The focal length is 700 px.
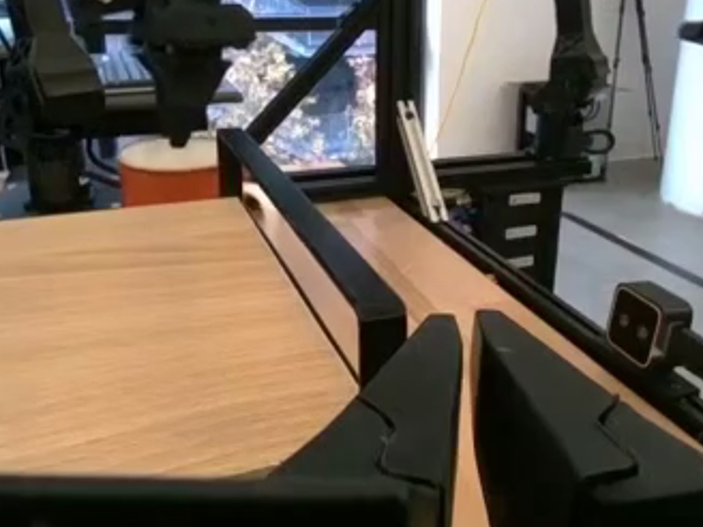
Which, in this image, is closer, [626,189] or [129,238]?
[129,238]

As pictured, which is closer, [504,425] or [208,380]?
[504,425]

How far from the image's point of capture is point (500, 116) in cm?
359.8

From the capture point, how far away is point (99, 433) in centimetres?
16.8

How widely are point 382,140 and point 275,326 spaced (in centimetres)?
63.0

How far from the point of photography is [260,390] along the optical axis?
0.184m

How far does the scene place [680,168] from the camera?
3.274m

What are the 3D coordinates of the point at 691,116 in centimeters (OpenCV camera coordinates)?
(161.5, -69.6, 314.1)

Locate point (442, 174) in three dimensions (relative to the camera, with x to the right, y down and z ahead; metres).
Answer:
(0.116, -0.113, 0.866)

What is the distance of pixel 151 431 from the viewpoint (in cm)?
16.8

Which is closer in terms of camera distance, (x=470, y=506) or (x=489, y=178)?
(x=470, y=506)

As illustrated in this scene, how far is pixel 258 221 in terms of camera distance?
0.307m

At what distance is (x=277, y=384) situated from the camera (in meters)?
0.187

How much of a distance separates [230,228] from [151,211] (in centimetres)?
4.2

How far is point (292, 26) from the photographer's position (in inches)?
147.86

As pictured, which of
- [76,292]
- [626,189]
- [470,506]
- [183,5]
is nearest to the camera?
[76,292]

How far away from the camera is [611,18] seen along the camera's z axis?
3594 millimetres

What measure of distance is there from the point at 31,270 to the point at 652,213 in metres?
3.494

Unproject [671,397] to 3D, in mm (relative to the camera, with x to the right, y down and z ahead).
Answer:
(210, 87, 443)

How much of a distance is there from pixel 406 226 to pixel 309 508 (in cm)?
72.2

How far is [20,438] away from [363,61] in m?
0.723

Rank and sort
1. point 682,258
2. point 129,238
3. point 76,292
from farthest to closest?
point 682,258, point 129,238, point 76,292

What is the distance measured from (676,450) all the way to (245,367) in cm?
14.7
